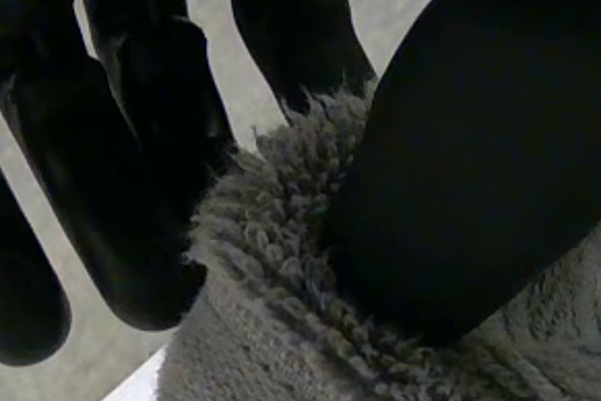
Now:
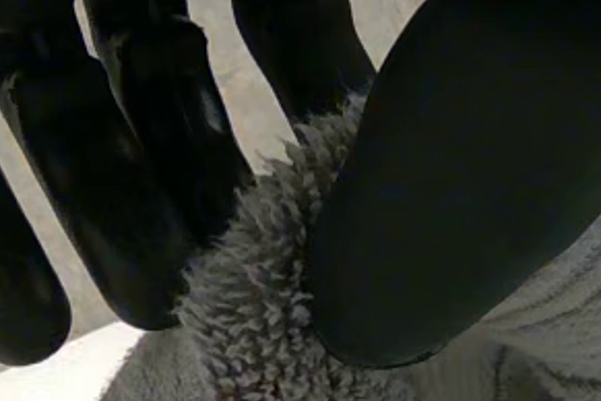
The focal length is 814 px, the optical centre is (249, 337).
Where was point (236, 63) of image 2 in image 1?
hidden
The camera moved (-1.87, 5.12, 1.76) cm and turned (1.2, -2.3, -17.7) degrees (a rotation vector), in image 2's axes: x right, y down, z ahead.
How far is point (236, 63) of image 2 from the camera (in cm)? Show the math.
Same point in image 1: hidden, so can't triangulate
Depth ≈ 62.2 cm
